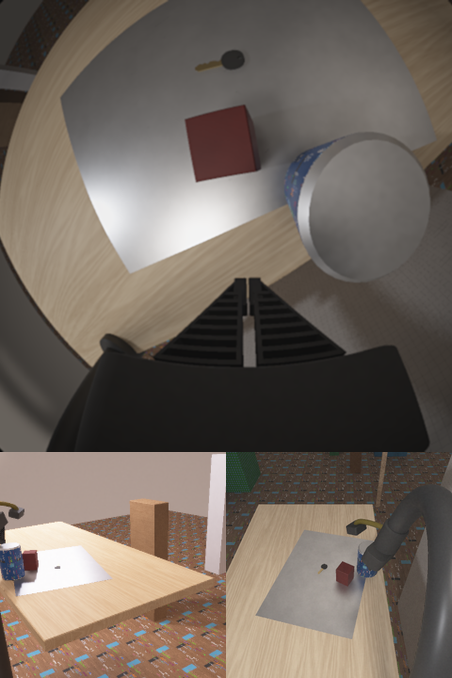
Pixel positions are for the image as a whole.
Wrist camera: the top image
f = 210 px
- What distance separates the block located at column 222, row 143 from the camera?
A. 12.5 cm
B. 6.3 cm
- A.
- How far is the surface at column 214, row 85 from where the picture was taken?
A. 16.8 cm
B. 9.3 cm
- A.
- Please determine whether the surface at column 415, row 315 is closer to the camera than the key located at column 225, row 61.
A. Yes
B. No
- B.
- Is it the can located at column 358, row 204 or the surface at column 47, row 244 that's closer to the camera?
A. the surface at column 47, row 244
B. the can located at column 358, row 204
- B.
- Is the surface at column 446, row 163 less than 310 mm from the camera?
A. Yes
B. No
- B.
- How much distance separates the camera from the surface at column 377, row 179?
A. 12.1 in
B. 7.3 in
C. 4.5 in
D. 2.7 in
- D.
